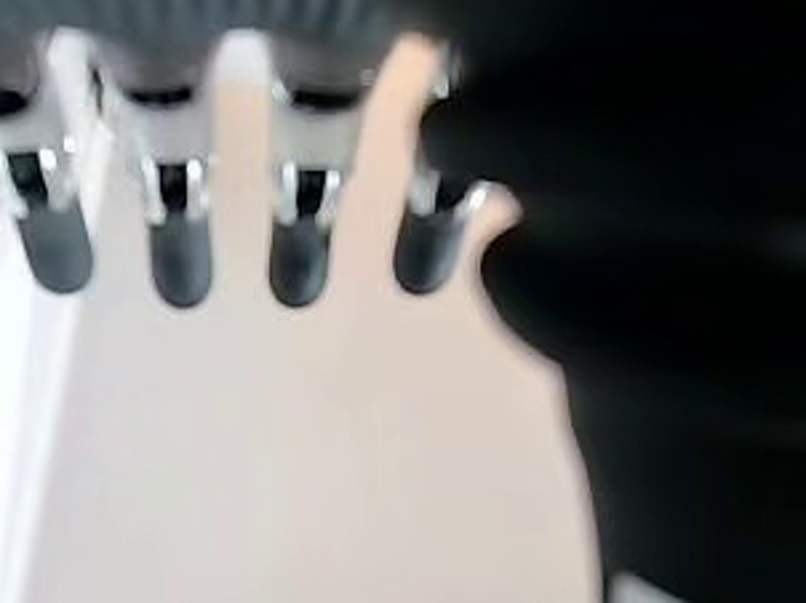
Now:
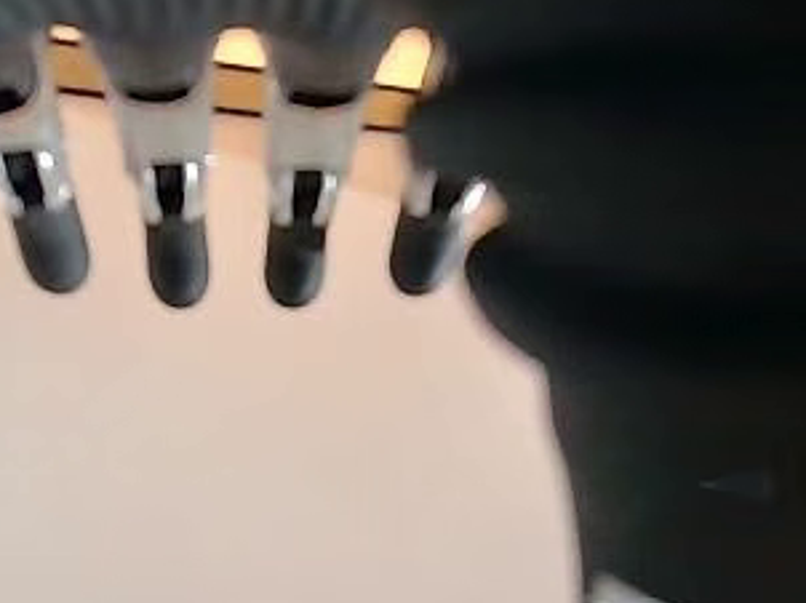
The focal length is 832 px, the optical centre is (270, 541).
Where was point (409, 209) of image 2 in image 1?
on the gripper
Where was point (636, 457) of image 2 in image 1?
on the gripper
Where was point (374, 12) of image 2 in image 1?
on the gripper
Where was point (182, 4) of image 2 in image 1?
on the gripper
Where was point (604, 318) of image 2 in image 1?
on the gripper
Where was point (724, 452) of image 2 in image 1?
on the gripper
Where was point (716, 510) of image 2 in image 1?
on the gripper
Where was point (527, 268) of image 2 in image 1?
on the gripper
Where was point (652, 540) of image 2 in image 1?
on the gripper
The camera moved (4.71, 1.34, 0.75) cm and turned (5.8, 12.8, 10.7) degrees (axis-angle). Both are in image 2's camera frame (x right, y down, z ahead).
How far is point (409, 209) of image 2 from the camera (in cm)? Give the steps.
In image 1: it moves with the camera, so can't triangulate
Depth by eye: about 17.1 cm
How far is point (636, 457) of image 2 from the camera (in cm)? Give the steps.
In image 1: it moves with the camera, so can't triangulate
Depth by eye: about 6.6 cm
